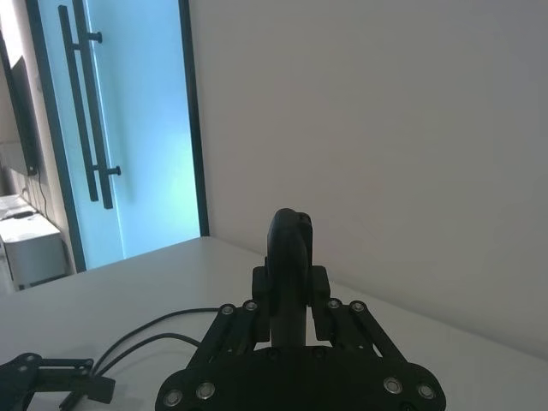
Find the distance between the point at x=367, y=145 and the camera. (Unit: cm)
51.5 cm
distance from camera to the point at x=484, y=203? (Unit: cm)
41.9 cm
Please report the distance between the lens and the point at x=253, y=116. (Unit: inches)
26.6 in
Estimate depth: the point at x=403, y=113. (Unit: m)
0.467 m
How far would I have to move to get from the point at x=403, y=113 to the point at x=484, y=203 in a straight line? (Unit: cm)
15.8 cm
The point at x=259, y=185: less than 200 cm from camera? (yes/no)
Yes
